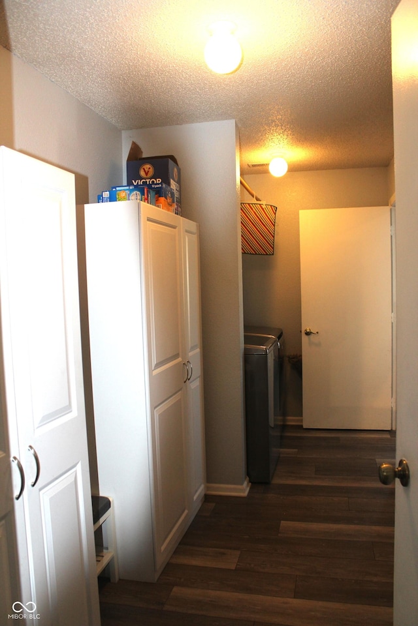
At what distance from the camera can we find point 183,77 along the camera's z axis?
2463mm

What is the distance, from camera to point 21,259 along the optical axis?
148cm

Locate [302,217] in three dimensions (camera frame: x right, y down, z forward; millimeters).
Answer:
(857, -875, 4582)

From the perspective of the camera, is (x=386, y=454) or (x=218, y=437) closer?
(x=218, y=437)

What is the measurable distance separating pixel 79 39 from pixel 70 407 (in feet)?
4.84

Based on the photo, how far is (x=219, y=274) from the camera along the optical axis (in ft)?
10.7

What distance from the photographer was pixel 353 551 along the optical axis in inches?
101

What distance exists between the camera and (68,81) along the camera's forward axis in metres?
2.46

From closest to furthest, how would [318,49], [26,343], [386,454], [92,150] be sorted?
[26,343] → [318,49] → [92,150] → [386,454]

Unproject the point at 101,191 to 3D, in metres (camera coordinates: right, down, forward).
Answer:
(-0.64, -0.72, 2.97)

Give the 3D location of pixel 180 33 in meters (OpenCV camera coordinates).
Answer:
(-0.12, -1.13, 2.03)

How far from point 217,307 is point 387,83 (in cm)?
161

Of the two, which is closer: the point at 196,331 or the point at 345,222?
the point at 196,331

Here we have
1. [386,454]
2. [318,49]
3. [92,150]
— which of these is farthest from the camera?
[386,454]

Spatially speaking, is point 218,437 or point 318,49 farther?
point 218,437

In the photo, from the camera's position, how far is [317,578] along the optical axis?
236cm

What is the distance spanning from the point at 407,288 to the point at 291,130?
258 cm

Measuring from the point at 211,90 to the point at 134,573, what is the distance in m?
2.46

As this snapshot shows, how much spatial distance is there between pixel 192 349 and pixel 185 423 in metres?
0.44

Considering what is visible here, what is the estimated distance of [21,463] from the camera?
1.45 meters

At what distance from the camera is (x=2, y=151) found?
139 centimetres

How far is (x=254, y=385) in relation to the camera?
3.42 meters

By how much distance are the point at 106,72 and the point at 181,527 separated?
7.77 feet
